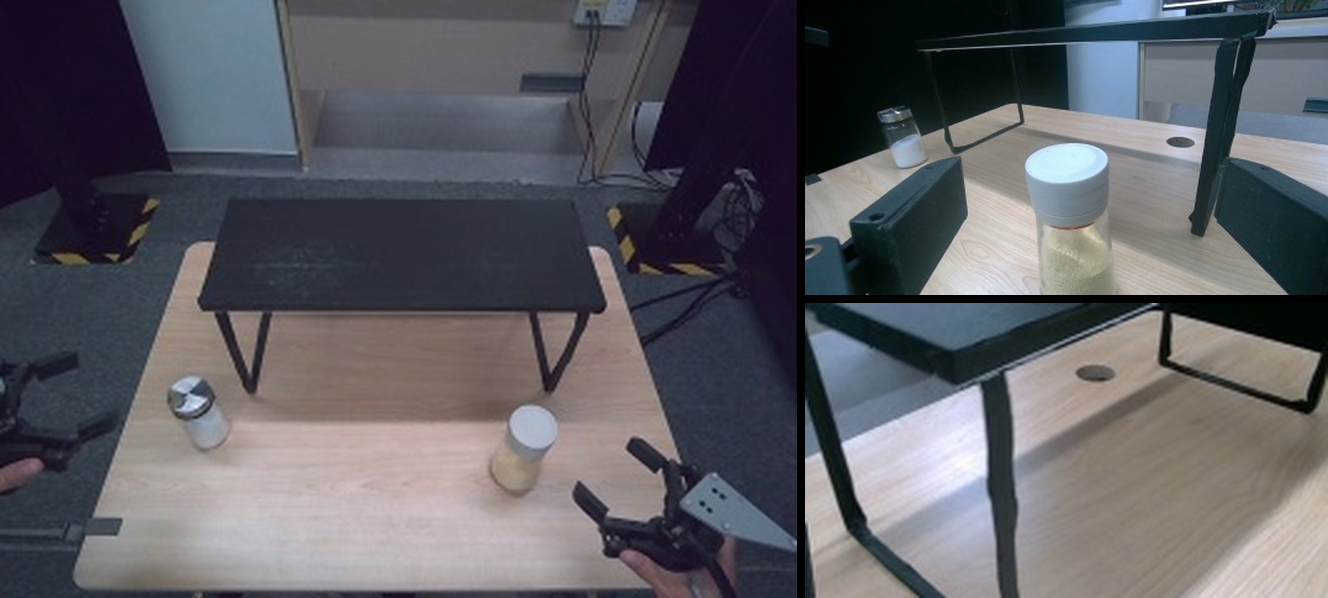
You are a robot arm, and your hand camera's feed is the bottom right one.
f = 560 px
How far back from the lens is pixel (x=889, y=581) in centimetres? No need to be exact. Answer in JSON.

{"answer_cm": 50}

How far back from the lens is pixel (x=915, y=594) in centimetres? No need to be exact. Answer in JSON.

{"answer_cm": 49}

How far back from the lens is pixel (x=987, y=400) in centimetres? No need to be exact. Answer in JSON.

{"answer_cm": 32}

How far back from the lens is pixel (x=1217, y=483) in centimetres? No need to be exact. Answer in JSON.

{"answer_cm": 64}

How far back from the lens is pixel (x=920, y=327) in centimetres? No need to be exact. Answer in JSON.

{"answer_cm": 31}

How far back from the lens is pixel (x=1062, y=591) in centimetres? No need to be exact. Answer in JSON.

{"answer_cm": 49}

